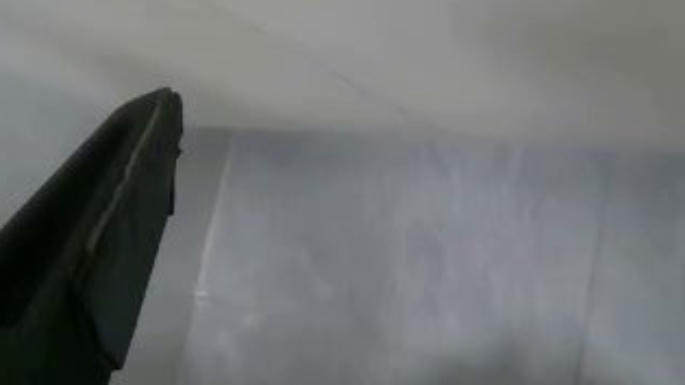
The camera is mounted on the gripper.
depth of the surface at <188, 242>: 1.017 m
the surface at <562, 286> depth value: 0.731 m
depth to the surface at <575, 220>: 0.735 m
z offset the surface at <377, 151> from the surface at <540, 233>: 0.161 m
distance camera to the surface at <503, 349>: 0.759 m
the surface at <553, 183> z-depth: 0.758 m
